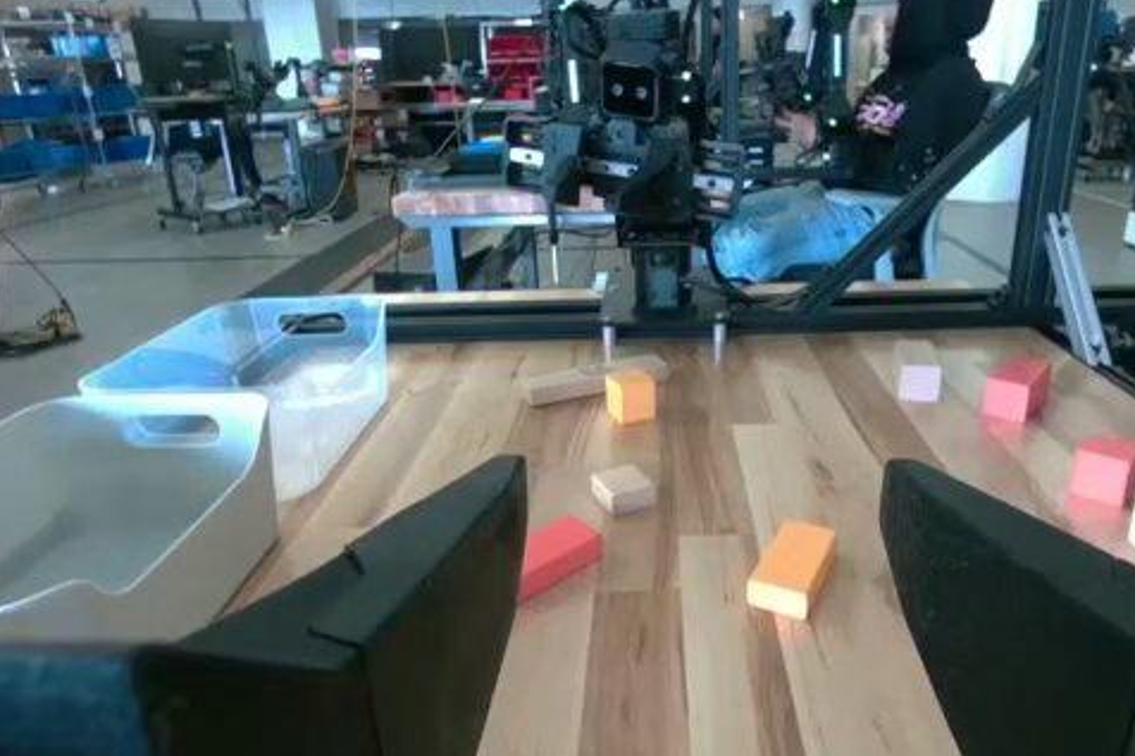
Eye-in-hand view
Q: Drawing a vertical line through the orange block at [795, 566], how many of the red block at [1107, 459] and the orange block at [795, 566] lie strictly to its right in the picture: none or one?
A: one
Q: Assuming grippers parked at each side edge of the image and the closer one picks things up, will the left gripper pick up the red block at [1107, 459]?
A: no
